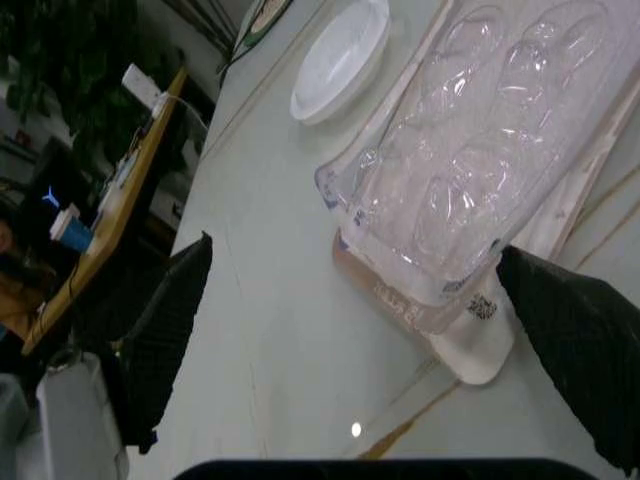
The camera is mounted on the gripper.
> Between pixel <120, 461> and pixel <76, 60>, which is at greater depth?
pixel <76, 60>
> how far apart pixel <75, 291> and pixel <120, 461>
Give it in centimetres. No need to be exact.
133 cm
> Along the viewing direction, how far away is pixel <75, 291> in centimetres? No need to be exact.
113 cm
